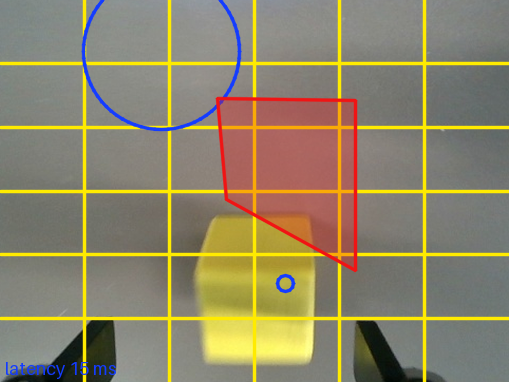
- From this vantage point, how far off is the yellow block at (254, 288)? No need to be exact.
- Relative to the camera, the yellow block at (254, 288) sits at a depth of 17cm.
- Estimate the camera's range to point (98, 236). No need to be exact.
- Seen from the camera, point (98, 236) lies at a depth of 22cm.
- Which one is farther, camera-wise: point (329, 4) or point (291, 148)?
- Of point (329, 4) and point (291, 148), the one farther from the camera is point (291, 148).
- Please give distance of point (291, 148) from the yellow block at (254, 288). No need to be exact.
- Between point (291, 148) and the yellow block at (254, 288), the distance is 7cm.
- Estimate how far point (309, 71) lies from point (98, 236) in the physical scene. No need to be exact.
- The real-world distance between point (98, 236) and point (309, 71) is approximately 14cm.
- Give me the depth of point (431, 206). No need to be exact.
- Along the camera's viewing axis, point (431, 206) is 21cm out.
